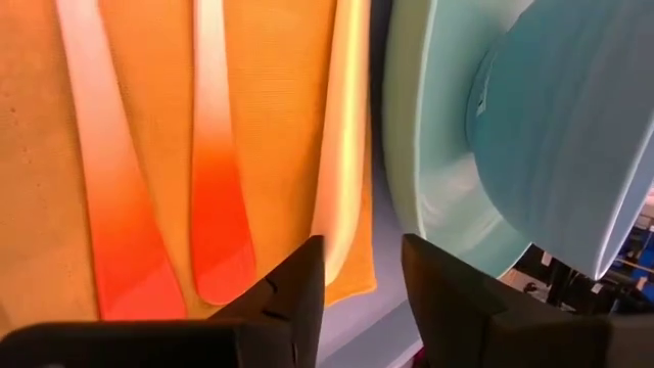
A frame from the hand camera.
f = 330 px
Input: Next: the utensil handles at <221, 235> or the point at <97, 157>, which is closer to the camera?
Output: The point at <97, 157>.
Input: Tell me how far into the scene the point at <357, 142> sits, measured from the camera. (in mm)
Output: 114 mm.
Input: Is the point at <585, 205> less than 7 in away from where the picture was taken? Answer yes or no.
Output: Yes.
